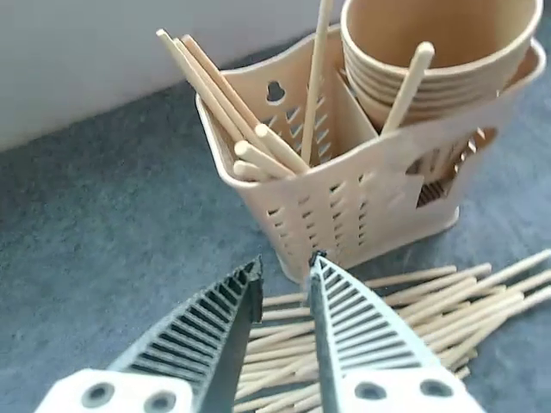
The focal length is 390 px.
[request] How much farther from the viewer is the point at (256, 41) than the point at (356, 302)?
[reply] I'd say 320 millimetres.
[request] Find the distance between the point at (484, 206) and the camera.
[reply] Roughly 298 millimetres.
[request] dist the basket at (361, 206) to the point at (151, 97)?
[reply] Estimated: 311 millimetres.
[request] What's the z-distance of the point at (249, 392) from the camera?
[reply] It's about 267 millimetres away.
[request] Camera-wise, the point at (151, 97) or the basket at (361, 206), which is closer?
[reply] That's the basket at (361, 206).
